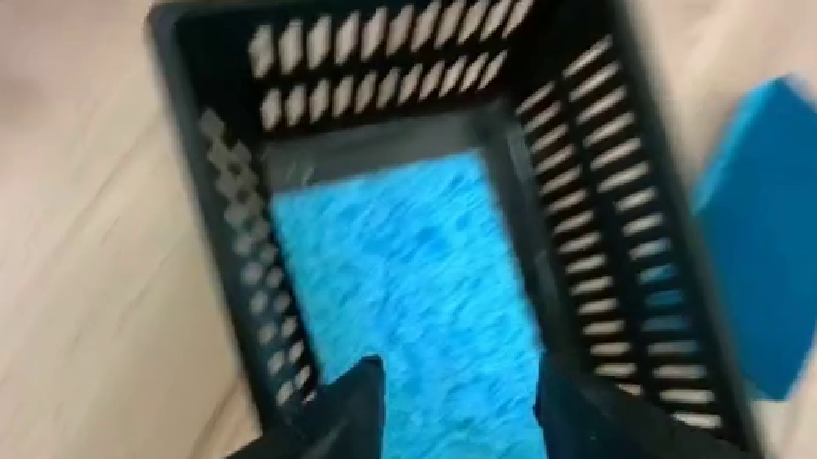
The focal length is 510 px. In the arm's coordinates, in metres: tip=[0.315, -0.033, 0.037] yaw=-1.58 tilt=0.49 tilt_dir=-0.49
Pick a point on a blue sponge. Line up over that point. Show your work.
Blue sponge: at (413, 306)
Where the gripper would land: (429, 365)
Gap right in the image ~ -0.004 m
Gap up in the image ~ 0.016 m
Image right, in the arm's axes = (cos(yaw), sin(yaw)) = (cos(-1.58), sin(-1.58)) = (-0.009, -1.000)
Image up, in the arm's axes = (-sin(yaw), cos(yaw)) = (1.000, -0.009)
Move = gap right * image right + gap up * image up = -0.004 * (-0.009, -1.000) + 0.016 * (1.000, -0.009) = (0.016, 0.004) m
Goal = tip + move = (0.315, -0.033) + (0.016, 0.004) = (0.331, -0.029) m
Length of the move = sqrt(0.016**2 + 0.004**2) = 0.016 m
Already lined up (within 0.02 m)? 0.016 < 0.02, so yes
